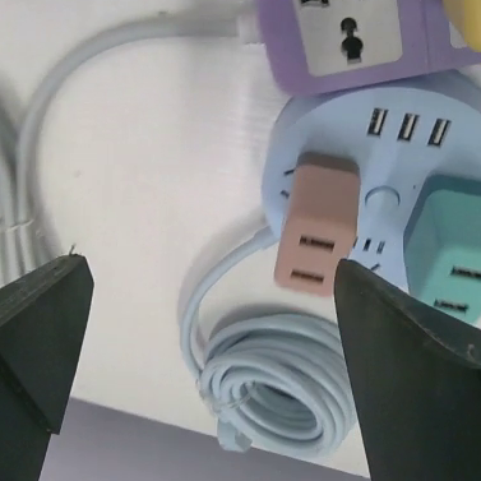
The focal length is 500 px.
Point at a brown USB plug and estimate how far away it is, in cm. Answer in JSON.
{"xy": [319, 231], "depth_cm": 18.4}
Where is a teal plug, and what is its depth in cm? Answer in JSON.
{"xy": [458, 262], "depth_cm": 17.8}
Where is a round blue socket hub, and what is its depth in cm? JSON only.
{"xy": [414, 129], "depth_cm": 19.8}
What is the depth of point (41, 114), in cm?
26.4
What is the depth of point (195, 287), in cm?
32.3
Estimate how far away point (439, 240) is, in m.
0.18
